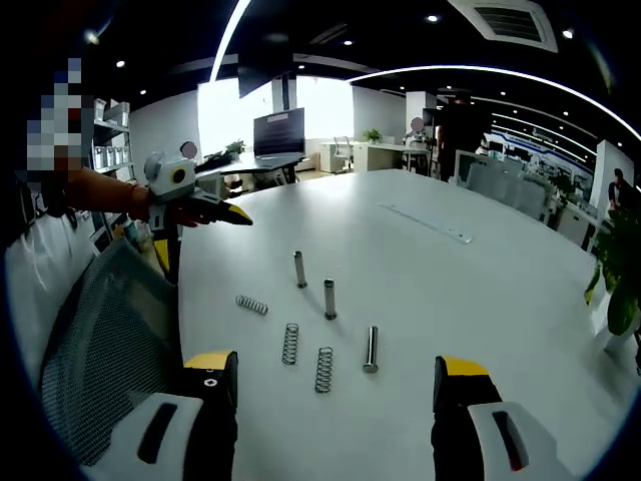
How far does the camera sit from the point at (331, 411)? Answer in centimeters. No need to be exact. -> 17 centimeters.
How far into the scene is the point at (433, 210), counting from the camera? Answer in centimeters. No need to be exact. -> 60 centimeters.
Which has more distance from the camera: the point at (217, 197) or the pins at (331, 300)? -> The point at (217, 197).
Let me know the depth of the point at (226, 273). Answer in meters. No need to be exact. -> 0.36 meters.
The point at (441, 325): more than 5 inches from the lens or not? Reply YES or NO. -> YES.
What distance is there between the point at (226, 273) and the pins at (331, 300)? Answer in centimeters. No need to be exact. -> 22 centimeters.
